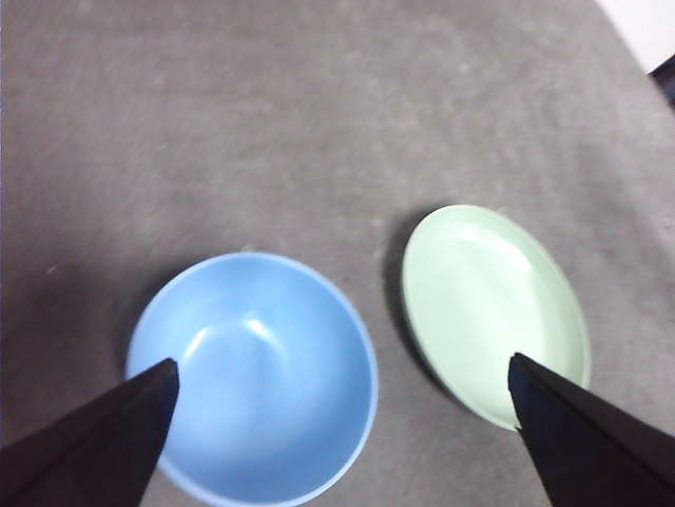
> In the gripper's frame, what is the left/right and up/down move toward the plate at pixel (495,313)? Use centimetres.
13.2cm right and 12.8cm down
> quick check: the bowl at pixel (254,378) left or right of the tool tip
left
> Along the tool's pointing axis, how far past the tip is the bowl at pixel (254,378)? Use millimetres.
about 153mm
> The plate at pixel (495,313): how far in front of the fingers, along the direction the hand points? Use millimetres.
about 277mm
